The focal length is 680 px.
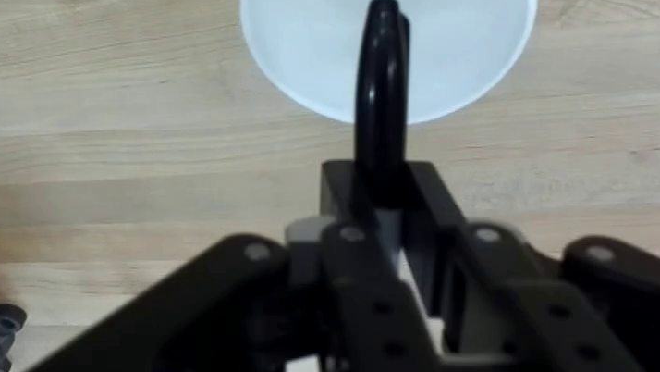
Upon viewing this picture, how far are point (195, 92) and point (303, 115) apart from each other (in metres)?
0.062

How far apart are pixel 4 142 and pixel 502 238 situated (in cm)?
36.9

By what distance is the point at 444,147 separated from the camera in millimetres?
390

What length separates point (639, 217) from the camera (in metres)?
0.421

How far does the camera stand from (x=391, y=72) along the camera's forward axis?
15.9 cm

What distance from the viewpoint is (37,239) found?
0.483m

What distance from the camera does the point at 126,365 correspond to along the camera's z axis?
0.092 meters

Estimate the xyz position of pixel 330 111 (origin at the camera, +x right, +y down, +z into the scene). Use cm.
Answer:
(0.0, -2.6, 23.5)

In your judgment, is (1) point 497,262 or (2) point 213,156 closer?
(1) point 497,262

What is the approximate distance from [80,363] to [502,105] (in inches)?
12.16

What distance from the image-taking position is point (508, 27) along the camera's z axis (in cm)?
21.5

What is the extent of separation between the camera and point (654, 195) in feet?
1.333

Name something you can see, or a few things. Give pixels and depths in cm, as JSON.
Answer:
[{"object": "black marker", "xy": [381, 90], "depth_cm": 16.0}]

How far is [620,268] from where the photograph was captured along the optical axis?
0.122 meters

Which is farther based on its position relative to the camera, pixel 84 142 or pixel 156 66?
pixel 84 142

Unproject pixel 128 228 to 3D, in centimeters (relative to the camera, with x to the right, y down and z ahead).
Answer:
(-14.1, 2.9, 46.4)

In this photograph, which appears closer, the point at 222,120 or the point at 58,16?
the point at 58,16
